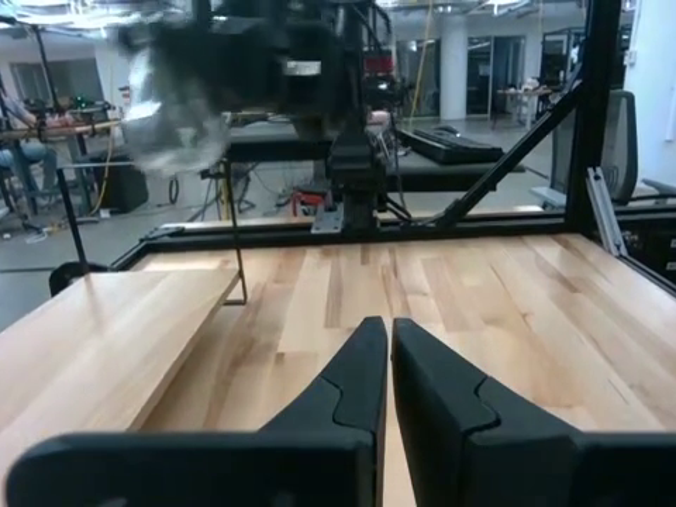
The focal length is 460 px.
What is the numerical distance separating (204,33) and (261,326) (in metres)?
0.379

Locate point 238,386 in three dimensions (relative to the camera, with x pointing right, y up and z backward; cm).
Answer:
(-10.3, -13.8, -47.2)

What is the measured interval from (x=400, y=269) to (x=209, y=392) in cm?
35.7

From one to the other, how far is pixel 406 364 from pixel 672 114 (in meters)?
4.390

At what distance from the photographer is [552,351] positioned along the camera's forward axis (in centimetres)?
48.2

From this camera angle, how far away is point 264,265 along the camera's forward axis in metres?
0.778

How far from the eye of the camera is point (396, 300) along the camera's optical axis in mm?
621

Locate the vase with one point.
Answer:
(175, 114)

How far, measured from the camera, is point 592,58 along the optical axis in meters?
0.696

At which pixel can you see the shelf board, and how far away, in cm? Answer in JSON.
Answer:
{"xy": [78, 351], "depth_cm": 45.6}

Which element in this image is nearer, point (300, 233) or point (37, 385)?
point (37, 385)

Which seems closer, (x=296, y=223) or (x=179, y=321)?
(x=179, y=321)

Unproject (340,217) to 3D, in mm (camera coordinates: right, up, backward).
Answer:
(4, 72, -917)

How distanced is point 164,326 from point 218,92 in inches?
11.29

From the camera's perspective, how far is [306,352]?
52.1cm

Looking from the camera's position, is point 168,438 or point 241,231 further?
point 241,231

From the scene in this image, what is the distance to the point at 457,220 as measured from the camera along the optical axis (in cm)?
83.9

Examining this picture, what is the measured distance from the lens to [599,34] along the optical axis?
67.9 centimetres

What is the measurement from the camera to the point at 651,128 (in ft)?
11.696
